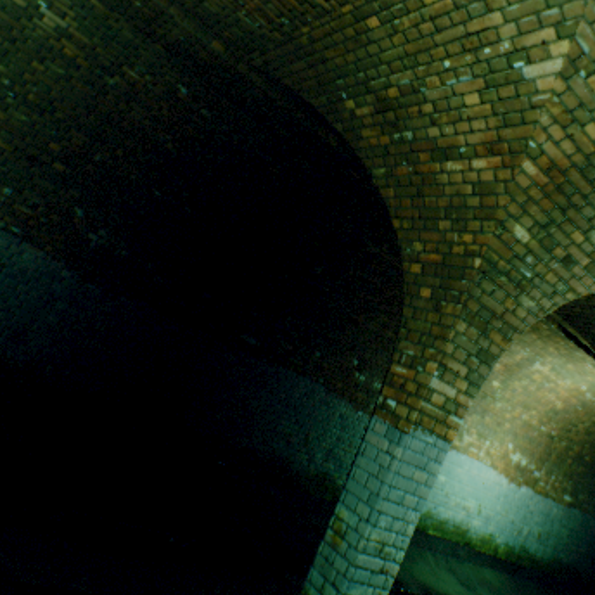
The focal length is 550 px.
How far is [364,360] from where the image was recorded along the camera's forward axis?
1004 cm

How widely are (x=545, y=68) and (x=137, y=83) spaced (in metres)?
5.11

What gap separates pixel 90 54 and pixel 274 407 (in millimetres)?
5722

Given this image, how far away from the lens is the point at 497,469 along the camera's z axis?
12.3 meters

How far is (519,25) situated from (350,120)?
209cm

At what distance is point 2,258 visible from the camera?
24.0 ft

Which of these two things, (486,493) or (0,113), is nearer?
(0,113)

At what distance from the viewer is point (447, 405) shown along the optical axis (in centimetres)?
425

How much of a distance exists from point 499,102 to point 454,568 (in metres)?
10.5

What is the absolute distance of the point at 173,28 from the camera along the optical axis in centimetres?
540

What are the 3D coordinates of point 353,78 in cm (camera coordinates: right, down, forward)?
(49, -187, 451)

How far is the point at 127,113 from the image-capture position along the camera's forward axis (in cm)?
702

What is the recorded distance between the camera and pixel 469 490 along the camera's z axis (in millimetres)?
11956

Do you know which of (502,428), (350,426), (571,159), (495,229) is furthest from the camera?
(502,428)

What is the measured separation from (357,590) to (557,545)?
1227cm

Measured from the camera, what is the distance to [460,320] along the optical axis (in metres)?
4.11

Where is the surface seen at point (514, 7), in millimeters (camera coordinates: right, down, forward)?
(1284, -1716, 2932)

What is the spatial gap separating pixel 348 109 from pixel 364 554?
3.54 meters

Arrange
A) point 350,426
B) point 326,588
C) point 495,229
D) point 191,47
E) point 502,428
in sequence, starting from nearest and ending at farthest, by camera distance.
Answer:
point 495,229 → point 326,588 → point 191,47 → point 350,426 → point 502,428

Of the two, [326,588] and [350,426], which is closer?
[326,588]

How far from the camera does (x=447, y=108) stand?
12.6 ft

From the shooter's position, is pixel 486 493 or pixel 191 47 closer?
pixel 191 47

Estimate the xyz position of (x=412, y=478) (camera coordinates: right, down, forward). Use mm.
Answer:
(883, 1314, 4198)
